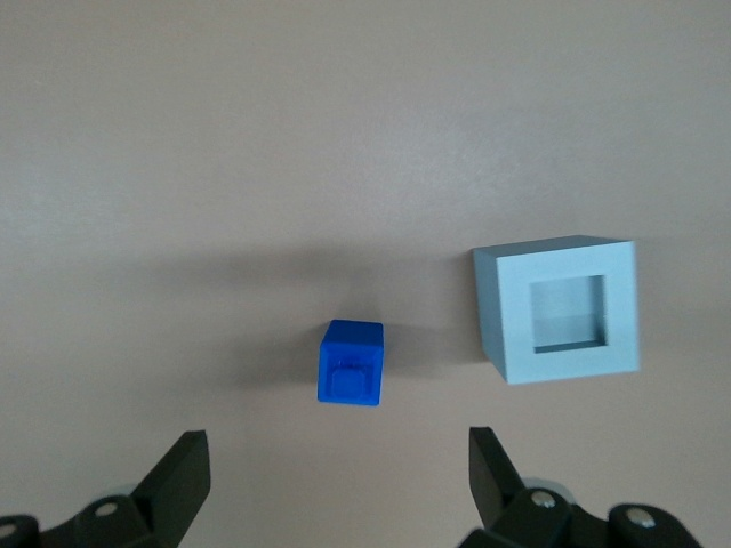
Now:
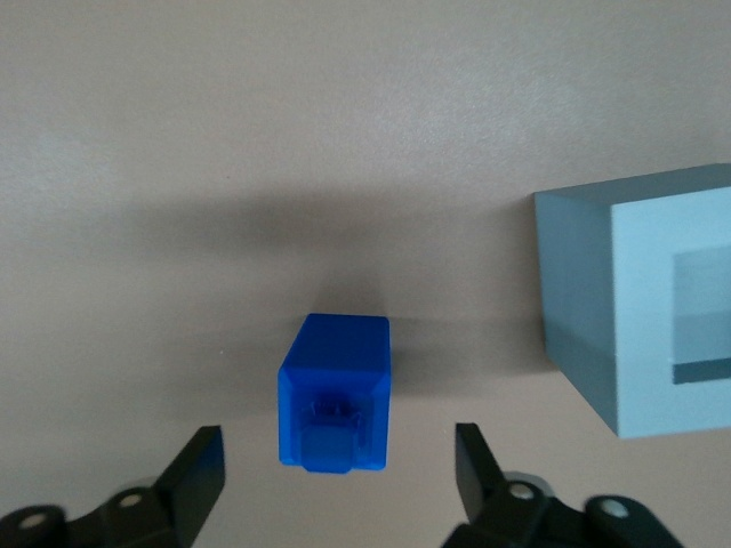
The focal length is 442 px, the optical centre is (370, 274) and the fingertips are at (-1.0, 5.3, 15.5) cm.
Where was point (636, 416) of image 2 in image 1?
[515, 370]
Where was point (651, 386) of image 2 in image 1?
[522, 354]
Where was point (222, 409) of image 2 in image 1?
[263, 385]
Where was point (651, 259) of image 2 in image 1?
[517, 286]
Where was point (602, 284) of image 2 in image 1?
[497, 299]
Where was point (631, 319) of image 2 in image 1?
[509, 317]
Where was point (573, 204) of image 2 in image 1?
[488, 256]
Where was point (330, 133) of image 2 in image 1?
[348, 209]
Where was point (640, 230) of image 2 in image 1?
[510, 271]
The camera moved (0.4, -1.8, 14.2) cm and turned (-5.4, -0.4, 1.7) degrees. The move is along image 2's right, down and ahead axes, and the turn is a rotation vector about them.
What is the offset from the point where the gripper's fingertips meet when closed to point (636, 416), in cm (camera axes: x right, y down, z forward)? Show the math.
Same point in image 1: (515, 370)
Lens distortion: small
Corrected for the turn = (515, 370) rotated by (5.4, 0.4, -1.7) degrees = (518, 323)
Disparity in x = 518 - 636 = -118 px
Pixels from centre = 518 - 370 = 148 px
Depth = (focal length * move right - pixels from centre * move ahead) / disparity = (442 * 0.4 - 148 * 14.2) / (-118) = (176.8 - 2101.6) / (-118) = -1924.8 / (-118) = 16.3 cm
Right of the camera = (x - centre x) * depth / focal length = (636 - 370) * 16.3 / 442 = 9.8 cm
Down from the camera = (y - centre y) * depth / focal length = (416 - 274) * 16.3 / 442 = 5.2 cm
From the fingertips = (right, down, depth) - fingertips = (9.8, 5.2, 16.3) - (-1.0, 5.3, 15.5) = (10.8, -0.1, 0.8) cm
Is that point where the fingertips would close? no
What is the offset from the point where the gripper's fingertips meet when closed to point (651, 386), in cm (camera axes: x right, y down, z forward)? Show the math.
Same point in image 1: (522, 354)
Lens distortion: small
Corrected for the turn = (522, 354) rotated by (5.4, 0.4, -1.7) degrees = (525, 307)
Disparity in x = 525 - 651 = -126 px
Pixels from centre = 525 - 370 = 155 px
Depth = (focal length * move right - pixels from centre * move ahead) / disparity = (442 * 0.4 - 155 * 14.2) / (-126) = (176.8 - 2201) / (-126) = -2024.2 / (-126) = 16.1 cm
Right of the camera = (x - centre x) * depth / focal length = (651 - 370) * 16.1 / 442 = 10.2 cm
Down from the camera = (y - centre y) * depth / focal length = (386 - 274) * 16.1 / 442 = 4.1 cm
From the fingertips = (right, down, depth) - fingertips = (10.2, 4.1, 16.1) - (-1.0, 5.3, 15.5) = (11.2, -1.2, 0.6) cm
Is that point where the fingertips would close? no
